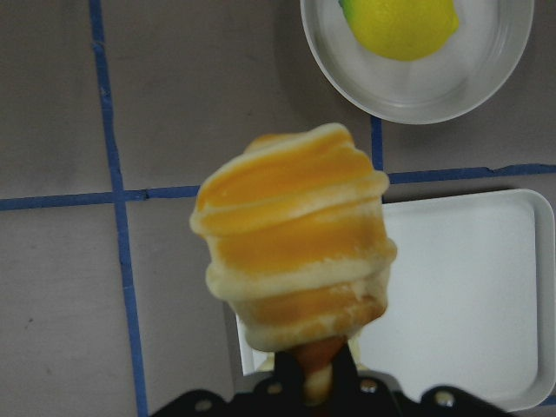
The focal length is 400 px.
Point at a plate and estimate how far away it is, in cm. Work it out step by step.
Position in the image: (433, 89)
Opposite edges: (317, 62), (517, 62)
Size in the image = 517 - 317 = 200 px
Actual size ≈ 17.4 cm
Depth = focal length · actual size / size in the image = 400 · 17.4 / 200 = 34.8 cm
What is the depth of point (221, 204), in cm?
12.5
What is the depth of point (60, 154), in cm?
35.6
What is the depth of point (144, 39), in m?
0.348
